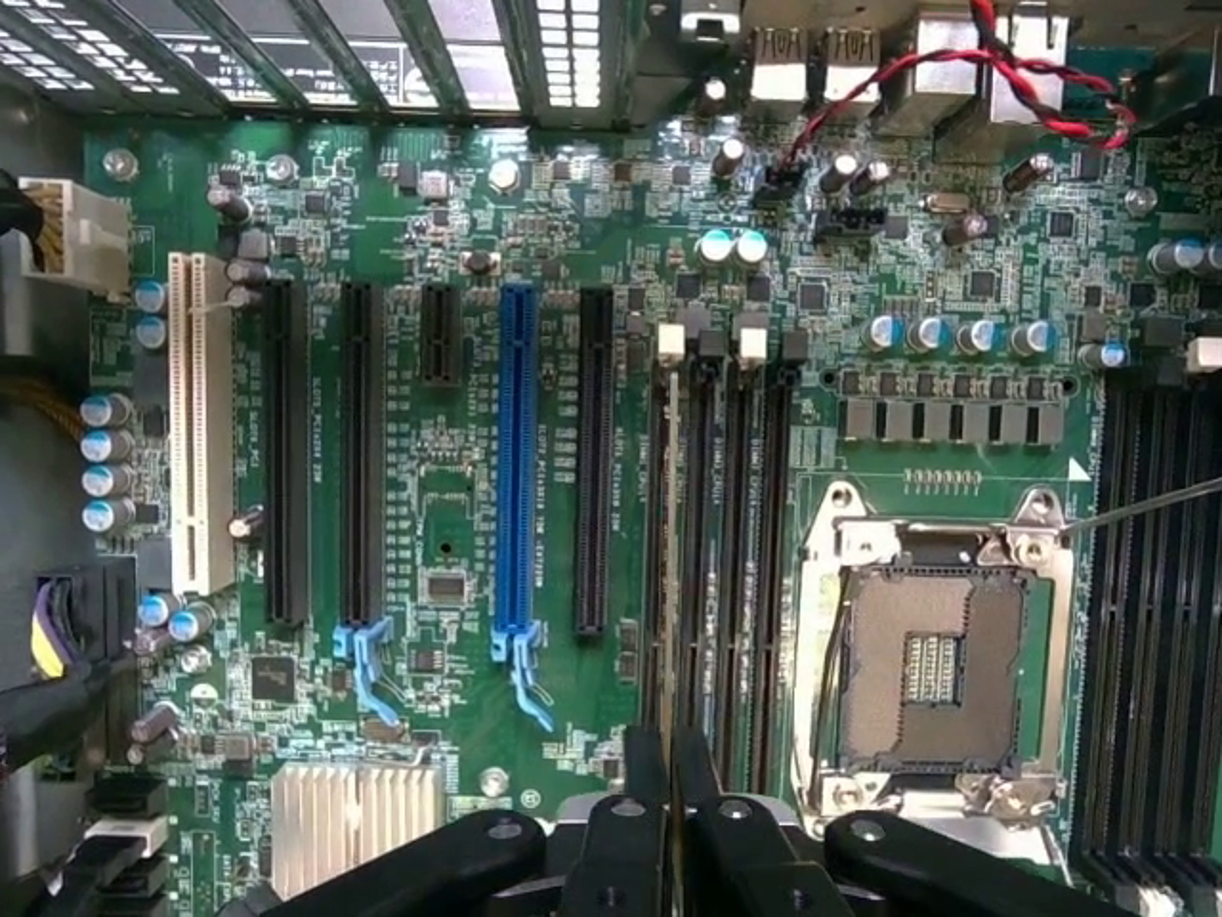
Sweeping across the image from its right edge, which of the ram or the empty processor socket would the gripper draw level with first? The empty processor socket
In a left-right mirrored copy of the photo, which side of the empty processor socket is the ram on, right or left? Right
